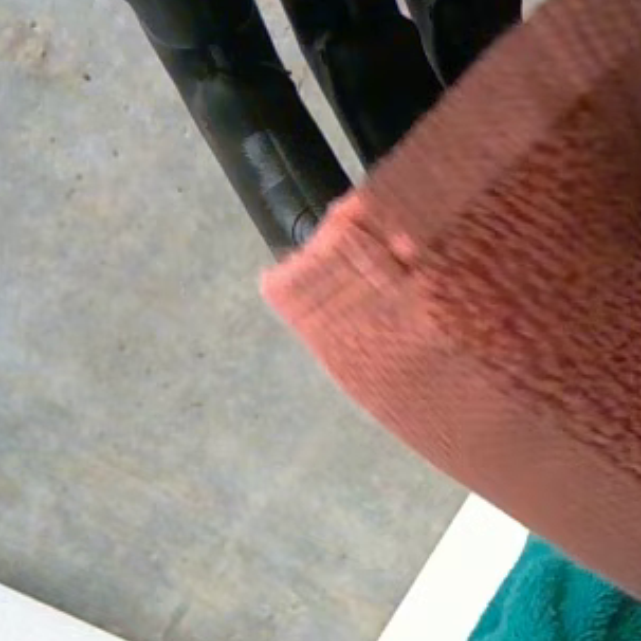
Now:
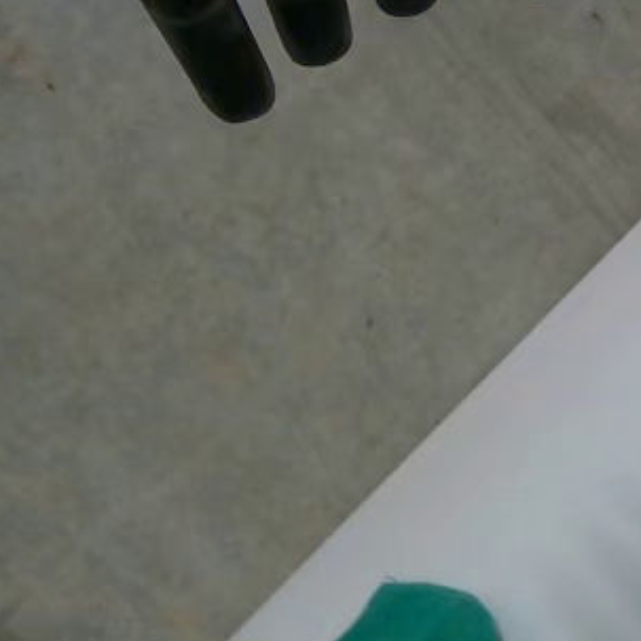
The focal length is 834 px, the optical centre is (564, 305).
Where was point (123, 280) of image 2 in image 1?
[207, 262]
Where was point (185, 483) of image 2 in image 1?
[317, 458]
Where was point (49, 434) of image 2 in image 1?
[173, 434]
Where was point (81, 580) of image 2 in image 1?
[239, 574]
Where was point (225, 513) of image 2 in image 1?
[363, 481]
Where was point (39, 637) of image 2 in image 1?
[213, 637]
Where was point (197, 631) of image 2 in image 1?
[364, 605]
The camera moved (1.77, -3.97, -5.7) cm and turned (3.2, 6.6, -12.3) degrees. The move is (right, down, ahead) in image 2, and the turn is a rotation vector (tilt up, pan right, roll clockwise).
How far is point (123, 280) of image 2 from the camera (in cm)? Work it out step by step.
In image 1: (207, 262)
Lens distortion: small
Without the rotation = (207, 262) rotated by (-3.2, -6.6, 12.3) degrees = (103, 217)
Parallax in y = 217 - 280 = -63 px
Pixels from centre = 217 - 305 = -88 px
Depth = (focal length * move down - pixels from centre * move ahead) / parallax = (834 * (-3.97) - (-88) * (-5.7)) / (-63) = (-3310.98 - 501.6) / (-63) = -3812.58 / (-63) = 60.5 cm
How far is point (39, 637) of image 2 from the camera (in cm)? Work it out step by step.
In image 1: (213, 637)
Lens distortion: too large to triangulate
Estimated depth ≈ 61.0 cm
